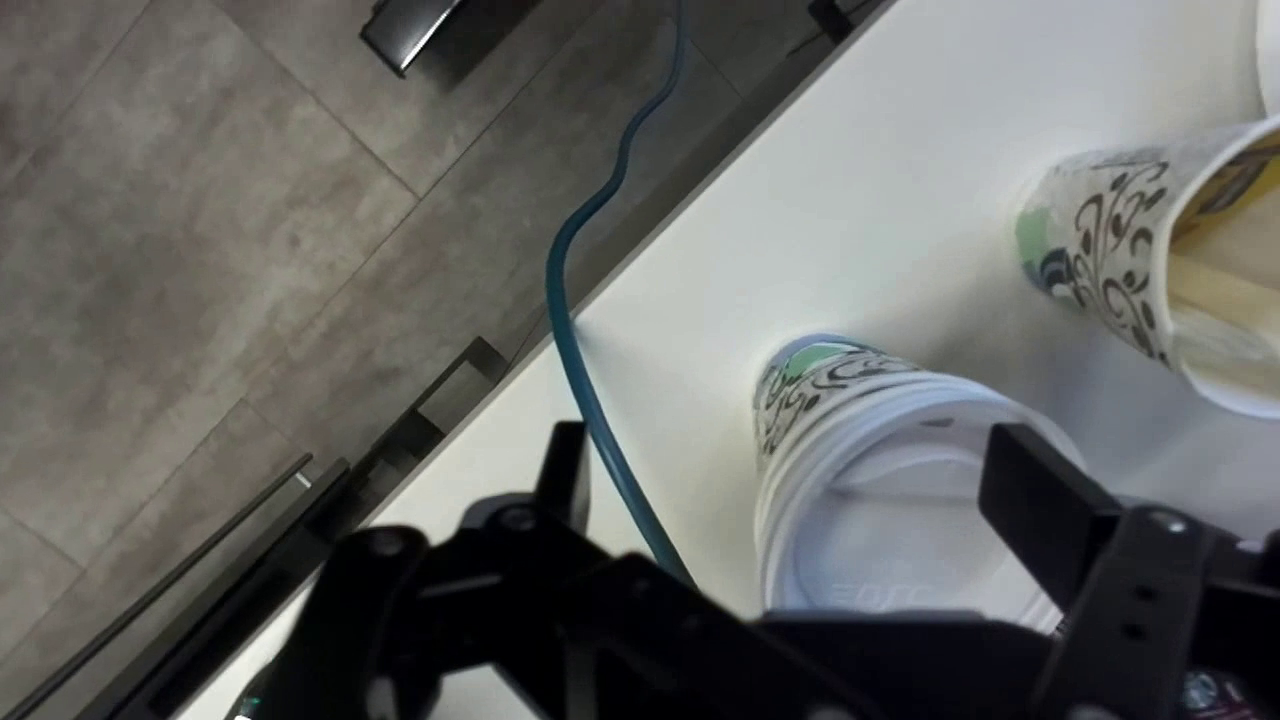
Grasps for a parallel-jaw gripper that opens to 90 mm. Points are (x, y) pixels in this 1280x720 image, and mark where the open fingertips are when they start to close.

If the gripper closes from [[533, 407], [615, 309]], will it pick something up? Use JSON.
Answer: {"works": true}

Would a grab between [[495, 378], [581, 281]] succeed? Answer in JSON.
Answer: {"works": false, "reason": "misses"}

